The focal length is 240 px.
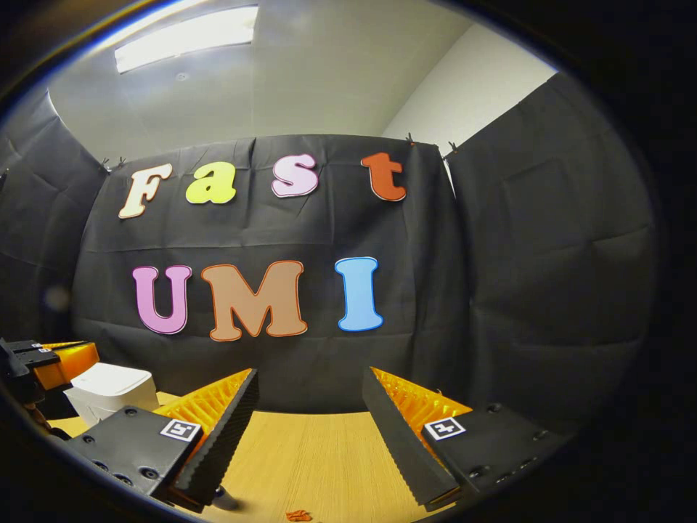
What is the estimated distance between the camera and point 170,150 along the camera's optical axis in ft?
2.739

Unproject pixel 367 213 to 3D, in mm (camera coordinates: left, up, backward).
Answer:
(-76, 207, -901)

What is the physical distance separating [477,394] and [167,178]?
170.3 cm

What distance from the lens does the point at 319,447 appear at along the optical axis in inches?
17.79

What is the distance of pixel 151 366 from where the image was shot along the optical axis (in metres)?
0.633

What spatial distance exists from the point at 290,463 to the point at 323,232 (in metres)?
0.835

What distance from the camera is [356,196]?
0.912 metres

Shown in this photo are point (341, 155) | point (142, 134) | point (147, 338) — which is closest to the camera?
point (147, 338)

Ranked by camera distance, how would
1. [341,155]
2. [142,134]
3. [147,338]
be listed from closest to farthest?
1. [147,338]
2. [341,155]
3. [142,134]

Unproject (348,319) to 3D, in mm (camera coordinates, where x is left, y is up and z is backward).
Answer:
(-6, -218, -786)

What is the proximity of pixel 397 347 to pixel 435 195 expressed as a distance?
2.348 feet

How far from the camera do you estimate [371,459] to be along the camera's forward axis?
39.1 cm

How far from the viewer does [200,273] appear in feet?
2.480

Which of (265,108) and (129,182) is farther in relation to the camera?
(265,108)

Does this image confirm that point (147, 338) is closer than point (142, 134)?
Yes

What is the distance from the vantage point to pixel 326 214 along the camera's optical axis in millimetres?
872

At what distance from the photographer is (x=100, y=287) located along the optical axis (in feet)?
1.900

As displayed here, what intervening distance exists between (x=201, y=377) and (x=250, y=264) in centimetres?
53.5

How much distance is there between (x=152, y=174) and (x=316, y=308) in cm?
103.2

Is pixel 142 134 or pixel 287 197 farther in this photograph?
pixel 142 134

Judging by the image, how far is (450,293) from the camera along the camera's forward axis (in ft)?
2.781

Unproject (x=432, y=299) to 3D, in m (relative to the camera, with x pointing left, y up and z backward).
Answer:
(-0.313, -0.148, -0.833)

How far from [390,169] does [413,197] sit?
175mm
